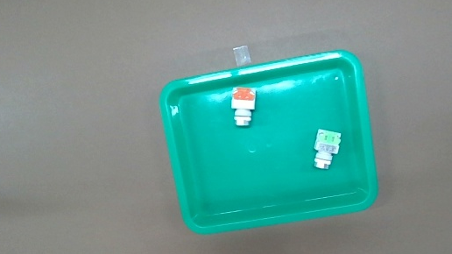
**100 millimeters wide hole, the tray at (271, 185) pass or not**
no

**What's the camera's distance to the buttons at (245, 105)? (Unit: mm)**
545

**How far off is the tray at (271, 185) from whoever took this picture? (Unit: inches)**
23

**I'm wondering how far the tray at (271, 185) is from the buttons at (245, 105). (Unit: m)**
0.15

